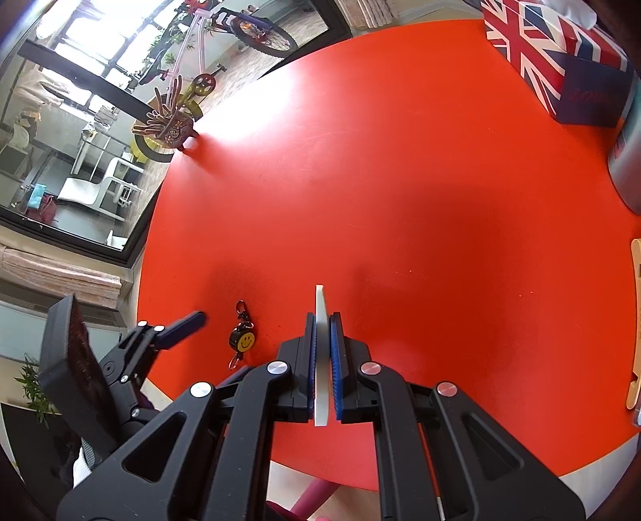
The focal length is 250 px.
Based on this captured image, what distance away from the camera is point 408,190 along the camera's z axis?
0.569ft

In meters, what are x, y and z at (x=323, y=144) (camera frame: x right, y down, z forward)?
(0.003, -0.114, 0.225)

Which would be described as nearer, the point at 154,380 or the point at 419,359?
the point at 419,359

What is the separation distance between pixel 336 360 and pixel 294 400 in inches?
0.91

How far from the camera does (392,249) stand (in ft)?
0.556

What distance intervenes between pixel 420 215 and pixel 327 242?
75 mm

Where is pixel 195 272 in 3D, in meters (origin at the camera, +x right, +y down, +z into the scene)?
(-0.155, 0.016, 0.278)

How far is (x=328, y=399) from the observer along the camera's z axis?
0.352 feet

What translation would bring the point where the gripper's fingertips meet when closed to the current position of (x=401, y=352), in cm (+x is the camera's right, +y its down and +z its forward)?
(5.2, 2.5, 2.0)

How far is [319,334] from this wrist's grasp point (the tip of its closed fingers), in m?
0.019

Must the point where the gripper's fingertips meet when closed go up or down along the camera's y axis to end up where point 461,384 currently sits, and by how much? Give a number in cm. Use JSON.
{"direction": "down", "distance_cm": 4.3}

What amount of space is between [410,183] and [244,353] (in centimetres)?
20.4

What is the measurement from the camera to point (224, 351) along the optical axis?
22.6 centimetres

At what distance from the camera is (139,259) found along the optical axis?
1536 mm

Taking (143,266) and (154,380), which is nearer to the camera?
(154,380)

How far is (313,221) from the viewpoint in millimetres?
208

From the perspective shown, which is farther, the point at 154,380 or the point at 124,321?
the point at 124,321

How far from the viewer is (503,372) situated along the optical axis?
4.38 inches

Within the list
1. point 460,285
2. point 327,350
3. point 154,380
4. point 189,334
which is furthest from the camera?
point 154,380

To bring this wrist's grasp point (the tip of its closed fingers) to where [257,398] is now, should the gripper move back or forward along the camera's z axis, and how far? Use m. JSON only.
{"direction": "back", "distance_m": 0.065}

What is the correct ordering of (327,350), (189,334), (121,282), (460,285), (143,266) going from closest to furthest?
(327,350), (460,285), (189,334), (143,266), (121,282)

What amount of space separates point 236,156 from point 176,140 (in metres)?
0.197

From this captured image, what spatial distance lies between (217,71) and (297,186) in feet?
5.240

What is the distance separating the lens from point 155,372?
0.292m

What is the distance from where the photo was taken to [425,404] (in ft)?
0.219

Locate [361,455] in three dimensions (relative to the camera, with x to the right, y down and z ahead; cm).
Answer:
(3.1, 14.4, 13.8)

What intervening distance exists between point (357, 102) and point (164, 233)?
0.350m
